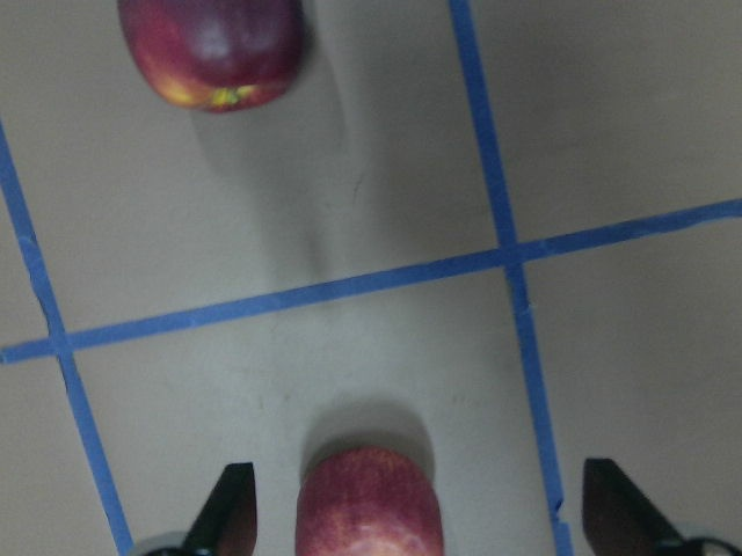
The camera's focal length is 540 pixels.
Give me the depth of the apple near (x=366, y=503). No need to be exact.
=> 25 centimeters
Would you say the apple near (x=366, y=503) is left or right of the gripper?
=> Left
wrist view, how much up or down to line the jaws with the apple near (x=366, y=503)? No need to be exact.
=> Down: 6 centimeters
